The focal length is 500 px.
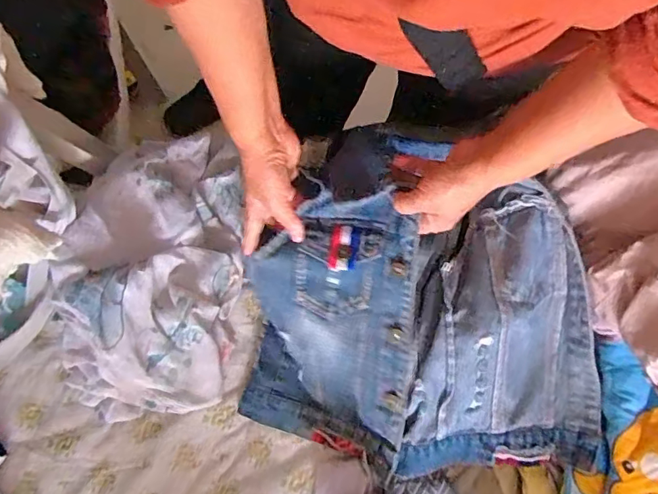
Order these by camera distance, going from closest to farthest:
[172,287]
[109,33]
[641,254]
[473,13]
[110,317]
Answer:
[473,13] < [641,254] < [110,317] < [172,287] < [109,33]

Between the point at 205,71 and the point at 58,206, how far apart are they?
20.6 centimetres

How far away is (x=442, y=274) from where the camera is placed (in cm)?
54.6

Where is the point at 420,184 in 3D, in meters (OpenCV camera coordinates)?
(0.084, -0.058, 0.465)

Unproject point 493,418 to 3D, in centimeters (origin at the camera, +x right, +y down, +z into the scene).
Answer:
(17.0, 17.9, 53.0)

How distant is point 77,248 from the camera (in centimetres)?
53.0

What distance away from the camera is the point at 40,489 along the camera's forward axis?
1.831 ft

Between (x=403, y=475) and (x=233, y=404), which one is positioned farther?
(x=233, y=404)

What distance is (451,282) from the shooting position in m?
0.539

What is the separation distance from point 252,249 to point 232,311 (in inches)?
4.16

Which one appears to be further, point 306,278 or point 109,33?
point 109,33

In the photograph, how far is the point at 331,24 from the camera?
413 mm

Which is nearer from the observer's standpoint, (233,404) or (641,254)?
(641,254)

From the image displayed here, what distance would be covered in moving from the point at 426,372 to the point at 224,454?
0.264 m

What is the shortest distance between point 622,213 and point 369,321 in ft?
0.882

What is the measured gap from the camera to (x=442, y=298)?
1.757 feet

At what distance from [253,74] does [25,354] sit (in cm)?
44.8

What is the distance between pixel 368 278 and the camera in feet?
1.718

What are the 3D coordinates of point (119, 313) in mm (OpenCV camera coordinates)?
(-223, 70, 518)

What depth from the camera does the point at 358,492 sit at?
0.554m

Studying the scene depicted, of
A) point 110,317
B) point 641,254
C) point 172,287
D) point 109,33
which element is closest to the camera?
point 641,254

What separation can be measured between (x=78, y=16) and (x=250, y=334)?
553 millimetres

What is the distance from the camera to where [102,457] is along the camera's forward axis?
571mm
